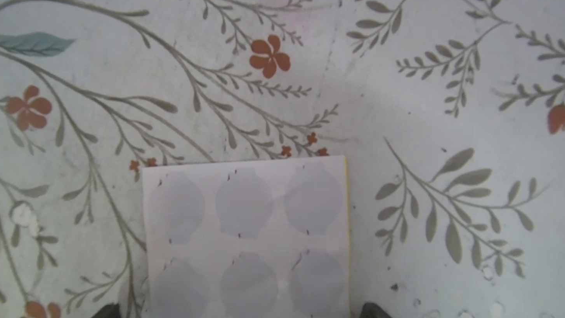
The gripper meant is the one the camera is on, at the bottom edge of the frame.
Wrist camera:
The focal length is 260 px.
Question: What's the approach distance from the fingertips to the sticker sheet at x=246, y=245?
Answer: 1.1 centimetres along the approach axis.

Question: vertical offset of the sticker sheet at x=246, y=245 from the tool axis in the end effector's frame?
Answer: Move 2.2 centimetres up.

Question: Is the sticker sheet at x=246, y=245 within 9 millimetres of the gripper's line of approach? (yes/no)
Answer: no

